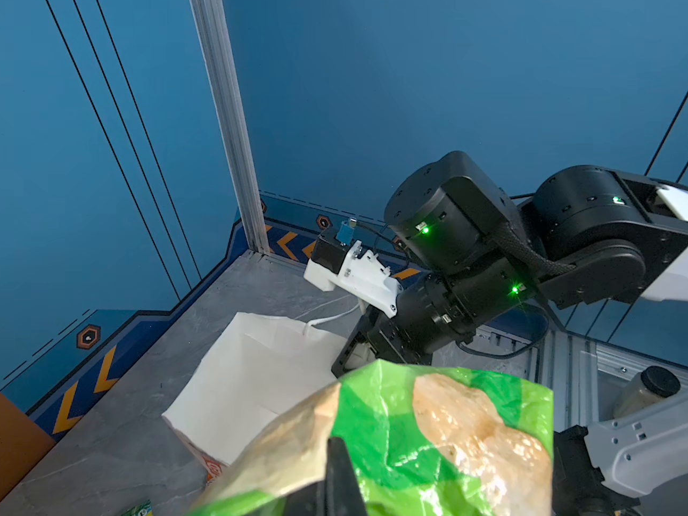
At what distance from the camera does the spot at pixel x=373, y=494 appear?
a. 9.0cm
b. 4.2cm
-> a.
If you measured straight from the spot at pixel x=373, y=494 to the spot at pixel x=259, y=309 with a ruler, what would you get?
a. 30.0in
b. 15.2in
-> a.
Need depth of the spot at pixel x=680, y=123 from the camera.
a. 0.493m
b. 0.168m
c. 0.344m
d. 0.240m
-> a.
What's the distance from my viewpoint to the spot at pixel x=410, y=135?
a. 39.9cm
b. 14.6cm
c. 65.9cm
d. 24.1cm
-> c.
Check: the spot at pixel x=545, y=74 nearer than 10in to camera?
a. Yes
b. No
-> b.
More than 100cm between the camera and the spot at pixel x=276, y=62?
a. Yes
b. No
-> b.
